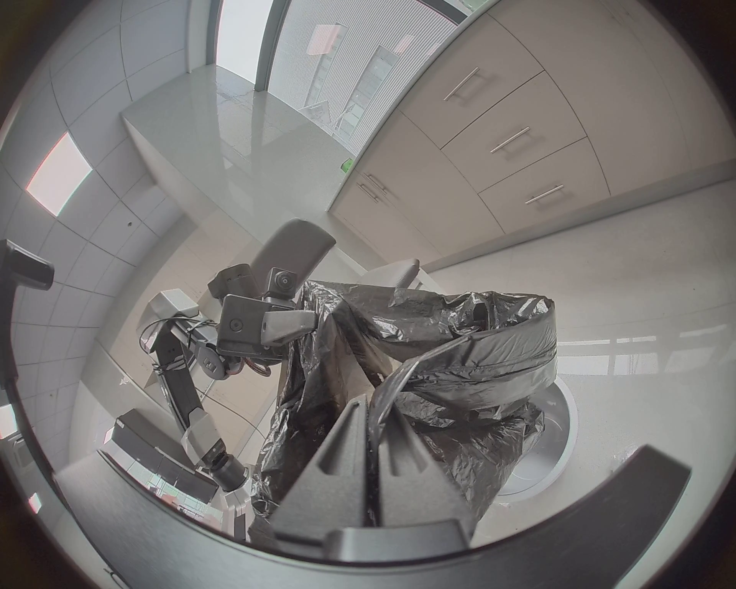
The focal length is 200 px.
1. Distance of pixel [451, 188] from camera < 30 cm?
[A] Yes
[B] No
B
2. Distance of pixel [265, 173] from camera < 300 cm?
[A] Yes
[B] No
A
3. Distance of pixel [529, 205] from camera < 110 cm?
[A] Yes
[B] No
A
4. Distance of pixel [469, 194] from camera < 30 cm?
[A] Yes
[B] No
B
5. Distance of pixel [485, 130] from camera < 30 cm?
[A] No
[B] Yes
A
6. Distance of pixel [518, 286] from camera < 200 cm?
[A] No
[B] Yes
B
